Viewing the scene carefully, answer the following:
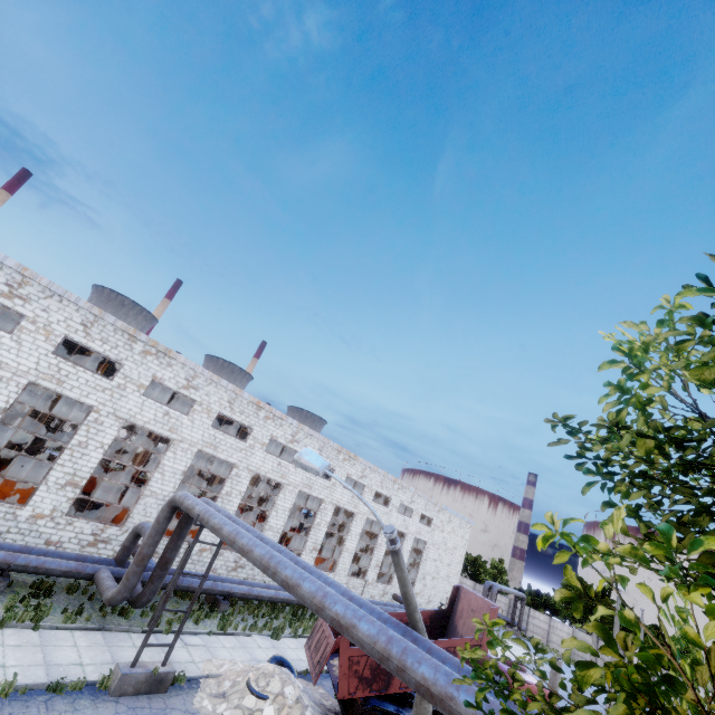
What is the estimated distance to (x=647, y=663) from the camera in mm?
1491

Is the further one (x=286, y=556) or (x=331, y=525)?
(x=331, y=525)

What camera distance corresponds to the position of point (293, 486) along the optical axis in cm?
2736

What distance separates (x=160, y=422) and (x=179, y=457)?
2.44m

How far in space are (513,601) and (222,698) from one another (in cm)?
5374

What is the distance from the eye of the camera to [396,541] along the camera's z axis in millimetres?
7277

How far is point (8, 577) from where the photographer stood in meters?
13.1

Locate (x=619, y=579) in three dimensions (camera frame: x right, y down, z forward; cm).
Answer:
(126, 107, 172)

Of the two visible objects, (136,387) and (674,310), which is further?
(136,387)

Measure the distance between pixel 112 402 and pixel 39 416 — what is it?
1796 cm

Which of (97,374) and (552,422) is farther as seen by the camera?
(97,374)

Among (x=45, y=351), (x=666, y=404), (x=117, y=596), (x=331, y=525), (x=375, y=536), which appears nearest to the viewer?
(x=666, y=404)

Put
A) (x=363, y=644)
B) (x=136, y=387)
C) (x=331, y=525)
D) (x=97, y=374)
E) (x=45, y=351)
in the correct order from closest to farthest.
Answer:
1. (x=363, y=644)
2. (x=45, y=351)
3. (x=97, y=374)
4. (x=136, y=387)
5. (x=331, y=525)

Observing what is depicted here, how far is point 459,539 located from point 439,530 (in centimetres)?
571

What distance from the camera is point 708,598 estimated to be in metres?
1.59

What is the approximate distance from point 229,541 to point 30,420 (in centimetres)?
3055

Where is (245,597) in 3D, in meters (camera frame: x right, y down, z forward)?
(-6.18, 13.20, 19.69)

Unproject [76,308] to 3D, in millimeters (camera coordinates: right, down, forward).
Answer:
(-14036, -2428, 17859)

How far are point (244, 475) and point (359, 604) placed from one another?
17833 mm

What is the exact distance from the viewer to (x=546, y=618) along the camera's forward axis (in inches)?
2061

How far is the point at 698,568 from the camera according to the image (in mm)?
1673

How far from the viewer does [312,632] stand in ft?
49.8

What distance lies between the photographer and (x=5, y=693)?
354 inches
